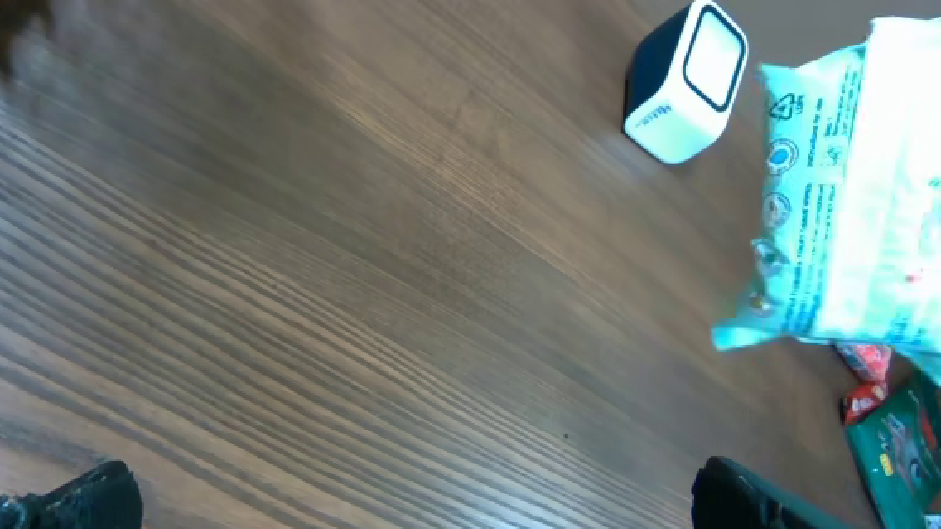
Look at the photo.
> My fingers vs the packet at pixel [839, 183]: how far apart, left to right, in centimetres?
About 13.6 cm right, I think.
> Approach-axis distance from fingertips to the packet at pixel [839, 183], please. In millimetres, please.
About 100 mm along the axis.
